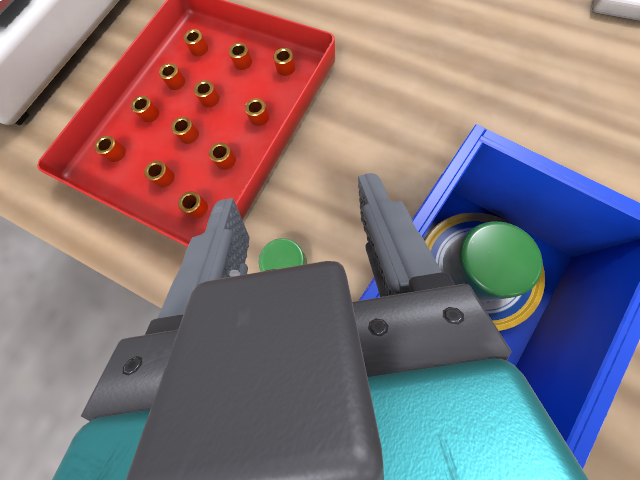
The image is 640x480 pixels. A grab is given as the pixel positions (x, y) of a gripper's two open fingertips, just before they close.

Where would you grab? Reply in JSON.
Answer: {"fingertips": [[160, 90], [190, 71]]}

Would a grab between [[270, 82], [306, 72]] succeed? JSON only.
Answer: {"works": false, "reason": "slips"}

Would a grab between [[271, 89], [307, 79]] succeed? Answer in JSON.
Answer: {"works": false, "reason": "misses"}

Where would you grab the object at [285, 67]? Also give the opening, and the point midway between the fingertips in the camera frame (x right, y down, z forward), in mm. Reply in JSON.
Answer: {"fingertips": [[267, 70], [303, 62]], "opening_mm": 47, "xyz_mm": [-44, -223, 367]}

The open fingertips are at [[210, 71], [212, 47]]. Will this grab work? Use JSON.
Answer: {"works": false, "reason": "finger_hits_object"}

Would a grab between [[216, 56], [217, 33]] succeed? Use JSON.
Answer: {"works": false, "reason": "misses"}

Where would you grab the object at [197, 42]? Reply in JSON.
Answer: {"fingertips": [[182, 55], [214, 40]]}

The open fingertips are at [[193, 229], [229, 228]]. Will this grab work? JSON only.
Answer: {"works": false, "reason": "misses"}

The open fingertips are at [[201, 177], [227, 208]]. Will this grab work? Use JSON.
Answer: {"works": false, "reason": "misses"}

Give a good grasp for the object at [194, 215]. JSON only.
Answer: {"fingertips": [[182, 223], [209, 191]]}

